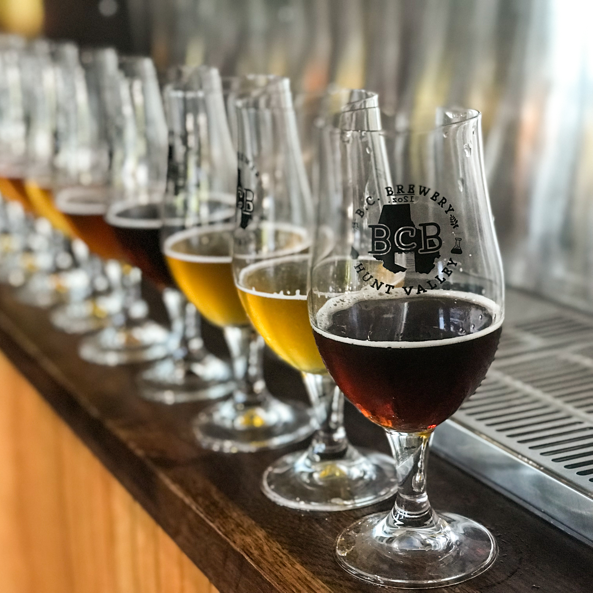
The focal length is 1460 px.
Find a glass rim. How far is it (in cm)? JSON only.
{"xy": [411, 130], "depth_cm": 53.3}
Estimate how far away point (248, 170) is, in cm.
61.0
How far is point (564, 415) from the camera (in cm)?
61.5
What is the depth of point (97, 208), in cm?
80.6
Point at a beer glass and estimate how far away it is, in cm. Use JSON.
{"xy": [406, 318], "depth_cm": 51.1}
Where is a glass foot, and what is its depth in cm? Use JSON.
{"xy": [330, 480], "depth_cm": 60.3}
